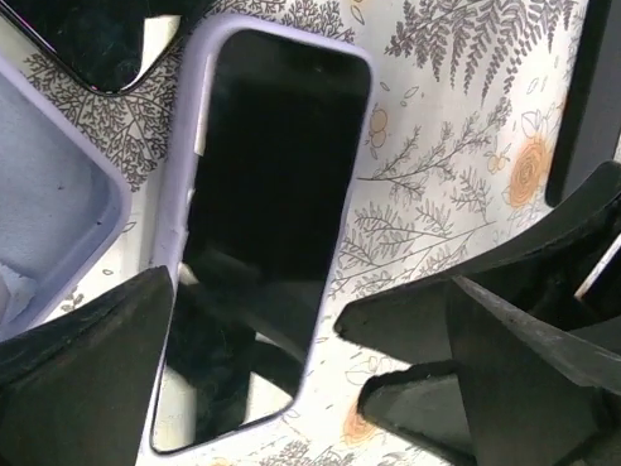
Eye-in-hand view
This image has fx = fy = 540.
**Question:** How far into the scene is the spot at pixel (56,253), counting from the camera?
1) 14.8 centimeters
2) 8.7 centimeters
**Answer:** 1) 14.8 centimeters

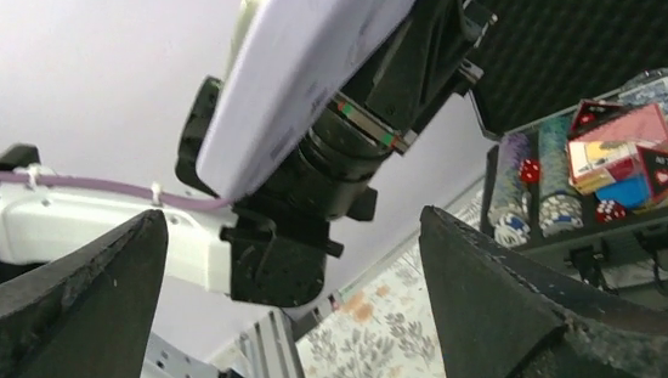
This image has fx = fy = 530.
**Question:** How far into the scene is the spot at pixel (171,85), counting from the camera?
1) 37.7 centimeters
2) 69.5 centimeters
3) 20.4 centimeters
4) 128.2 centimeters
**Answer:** 2) 69.5 centimeters

